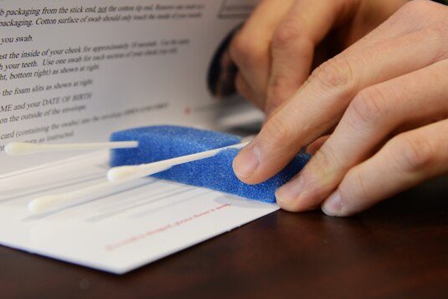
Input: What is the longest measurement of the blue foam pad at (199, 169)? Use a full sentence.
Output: The actual length of the blue foam pad at (199, 169) is close to 7 cm.
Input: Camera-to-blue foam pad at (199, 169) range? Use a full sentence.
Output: The depth at the blue foam pad at (199, 169) is 33 cm.
